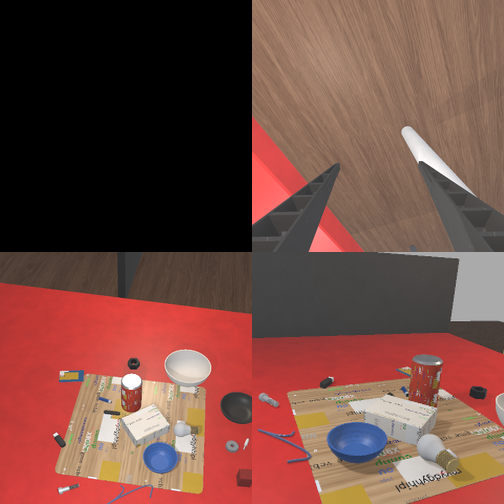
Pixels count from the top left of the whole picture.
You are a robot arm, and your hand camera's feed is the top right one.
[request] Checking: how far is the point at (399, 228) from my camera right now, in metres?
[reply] 1.139 m
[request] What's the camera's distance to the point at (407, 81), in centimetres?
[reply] 67.2 cm
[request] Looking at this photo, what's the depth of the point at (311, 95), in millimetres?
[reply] 698 mm
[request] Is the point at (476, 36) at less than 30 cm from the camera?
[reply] no
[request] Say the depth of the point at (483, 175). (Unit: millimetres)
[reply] 916 mm
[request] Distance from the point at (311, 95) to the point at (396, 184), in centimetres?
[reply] 98.2 cm
